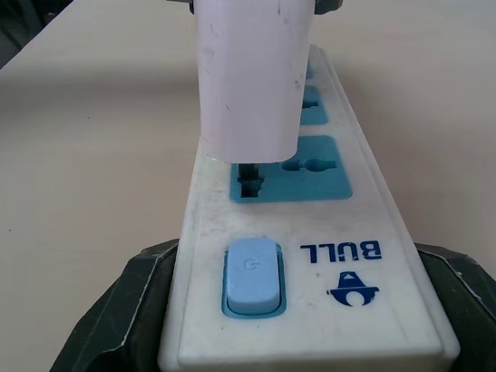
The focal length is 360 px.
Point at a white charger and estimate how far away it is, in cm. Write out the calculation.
Pixel: (250, 76)
Endpoints: (199, 81), (304, 81)
Size in the image = 304 - 199 = 105 px
Physical size: about 2.1 cm
Distance = focal length * physical size / size in the image = 360 * 2.1 / 105 = 7.2 cm
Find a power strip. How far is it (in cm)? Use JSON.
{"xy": [295, 273], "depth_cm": 7.5}
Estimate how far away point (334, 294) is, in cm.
7.2
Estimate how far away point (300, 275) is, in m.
0.07
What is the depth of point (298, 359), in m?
0.06
